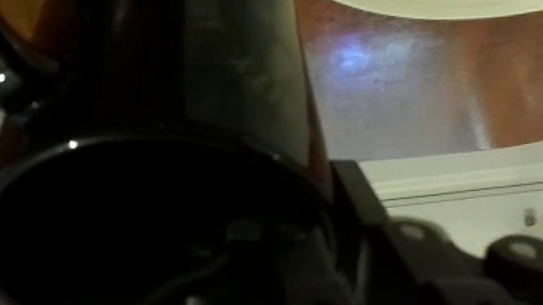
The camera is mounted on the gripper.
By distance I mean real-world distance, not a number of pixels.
Going straight from pixel (x=212, y=263) to pixel (x=539, y=116) covers 16.7 inches.
Checking pixel (x=520, y=298) against pixel (x=492, y=187), the one with less depth is pixel (x=520, y=298).
Of pixel (x=539, y=116) and pixel (x=212, y=263), the camera is closer to pixel (x=212, y=263).
Looking through the camera, pixel (x=527, y=79) is about 17.1 inches away.
Of pixel (x=418, y=273) and pixel (x=362, y=151), nearest the camera position is pixel (x=418, y=273).
